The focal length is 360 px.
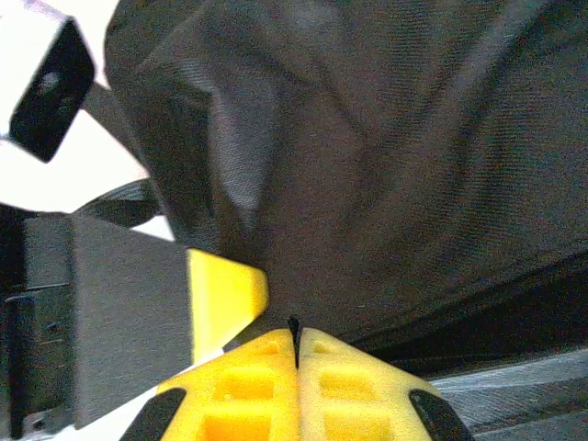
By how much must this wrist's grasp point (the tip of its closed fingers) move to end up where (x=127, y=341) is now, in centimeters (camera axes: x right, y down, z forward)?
(-4.8, 0.1, 0.8)

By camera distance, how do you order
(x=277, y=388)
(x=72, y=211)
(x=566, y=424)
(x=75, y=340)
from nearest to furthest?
(x=277, y=388) → (x=75, y=340) → (x=566, y=424) → (x=72, y=211)

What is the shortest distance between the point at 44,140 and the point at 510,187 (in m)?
0.157

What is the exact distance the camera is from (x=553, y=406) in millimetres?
121

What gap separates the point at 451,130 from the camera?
120mm

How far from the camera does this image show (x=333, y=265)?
140 millimetres

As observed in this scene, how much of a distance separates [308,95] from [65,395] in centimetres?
12.8

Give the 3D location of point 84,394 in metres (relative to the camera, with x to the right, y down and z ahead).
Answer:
(-0.056, 0.047, 0.096)

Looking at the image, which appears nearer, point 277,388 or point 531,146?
point 277,388

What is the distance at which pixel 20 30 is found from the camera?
10.2cm

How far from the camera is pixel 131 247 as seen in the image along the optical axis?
104mm

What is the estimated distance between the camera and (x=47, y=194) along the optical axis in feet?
0.997

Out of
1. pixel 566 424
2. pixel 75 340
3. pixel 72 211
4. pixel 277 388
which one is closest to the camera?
pixel 277 388

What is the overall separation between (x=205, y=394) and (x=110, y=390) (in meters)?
0.053

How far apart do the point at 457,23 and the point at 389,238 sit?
2.92 inches

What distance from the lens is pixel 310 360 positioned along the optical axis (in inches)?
2.94

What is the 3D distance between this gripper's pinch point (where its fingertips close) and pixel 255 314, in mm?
45

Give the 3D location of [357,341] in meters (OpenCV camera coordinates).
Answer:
(0.024, 0.045, 0.134)

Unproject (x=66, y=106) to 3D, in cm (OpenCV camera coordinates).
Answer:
(-8.2, -4.2, 13.0)

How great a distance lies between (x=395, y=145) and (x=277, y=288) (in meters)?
0.073

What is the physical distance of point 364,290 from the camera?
0.135m

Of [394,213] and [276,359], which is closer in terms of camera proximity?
[276,359]

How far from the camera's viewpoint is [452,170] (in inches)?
4.76

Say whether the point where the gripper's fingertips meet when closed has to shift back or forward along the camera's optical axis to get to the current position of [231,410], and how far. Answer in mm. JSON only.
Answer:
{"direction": "back", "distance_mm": 35}

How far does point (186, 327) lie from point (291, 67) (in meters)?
0.105

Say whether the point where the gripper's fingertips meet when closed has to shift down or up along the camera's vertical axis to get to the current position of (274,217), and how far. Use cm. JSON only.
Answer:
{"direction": "up", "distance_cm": 3.5}
